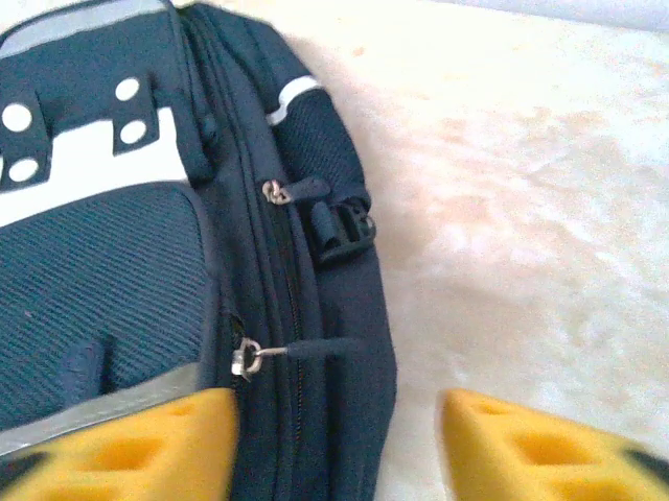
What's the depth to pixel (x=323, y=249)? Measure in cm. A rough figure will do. 20 centimeters.
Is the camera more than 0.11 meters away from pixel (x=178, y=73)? Yes.
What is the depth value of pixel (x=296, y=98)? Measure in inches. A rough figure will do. 9 inches.
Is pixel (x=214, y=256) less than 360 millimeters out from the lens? Yes.
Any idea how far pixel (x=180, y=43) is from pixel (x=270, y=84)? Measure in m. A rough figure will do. 0.06 meters.
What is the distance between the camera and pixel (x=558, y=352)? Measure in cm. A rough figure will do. 23 centimeters.
